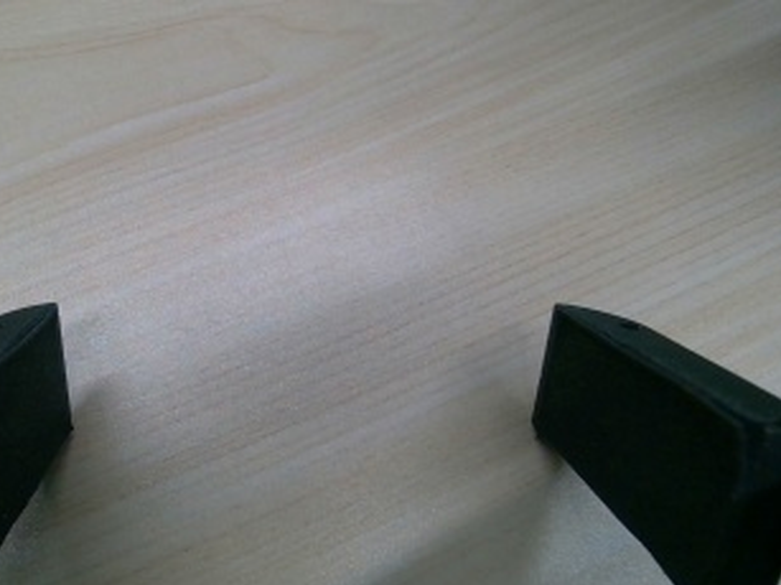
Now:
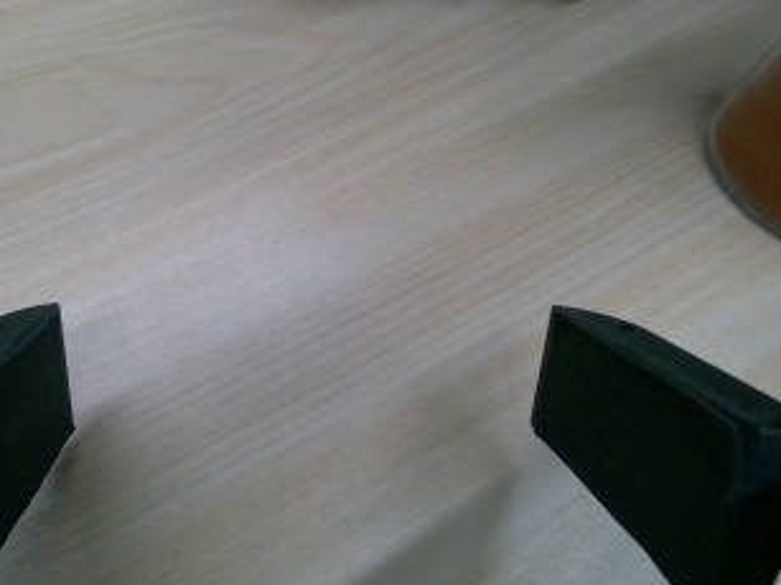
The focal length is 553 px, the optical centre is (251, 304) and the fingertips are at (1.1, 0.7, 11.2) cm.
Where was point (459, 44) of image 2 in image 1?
[623, 4]
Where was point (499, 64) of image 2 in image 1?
[668, 24]
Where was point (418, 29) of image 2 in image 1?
out of view
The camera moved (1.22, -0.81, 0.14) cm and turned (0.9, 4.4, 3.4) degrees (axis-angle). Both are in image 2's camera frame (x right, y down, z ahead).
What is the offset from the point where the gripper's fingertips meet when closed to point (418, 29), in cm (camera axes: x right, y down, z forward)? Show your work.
Match in image 1: out of view, so can't triangulate
Estimated depth ≈ 13.7 cm
Right of the camera = (x − centre x) × depth / focal length = (418 − 251) × 13.7 / 553 = 4.1 cm
Down from the camera = (y − centre y) × depth / focal length = (29 − 304) × 13.7 / 553 = -6.8 cm
From the fingertips = (right, down, depth) − fingertips = (4.1, -6.8, 13.7) − (1.1, 0.7, 11.2) = (3.0, -7.5, 2.5) cm
Is that point where the fingertips would close? no
